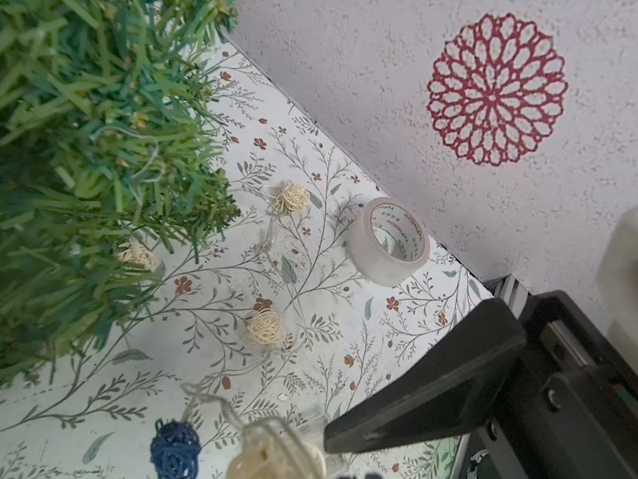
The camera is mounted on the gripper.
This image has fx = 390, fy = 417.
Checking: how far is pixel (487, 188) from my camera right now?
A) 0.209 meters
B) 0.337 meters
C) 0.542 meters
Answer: C) 0.542 meters
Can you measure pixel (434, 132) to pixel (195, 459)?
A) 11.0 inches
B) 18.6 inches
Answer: B) 18.6 inches
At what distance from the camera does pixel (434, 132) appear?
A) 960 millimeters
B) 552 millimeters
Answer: B) 552 millimeters
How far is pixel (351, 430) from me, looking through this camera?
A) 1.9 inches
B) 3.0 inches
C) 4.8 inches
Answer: C) 4.8 inches
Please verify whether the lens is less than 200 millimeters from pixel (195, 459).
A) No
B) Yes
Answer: A) No
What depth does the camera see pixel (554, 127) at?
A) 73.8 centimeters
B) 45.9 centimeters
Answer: B) 45.9 centimeters
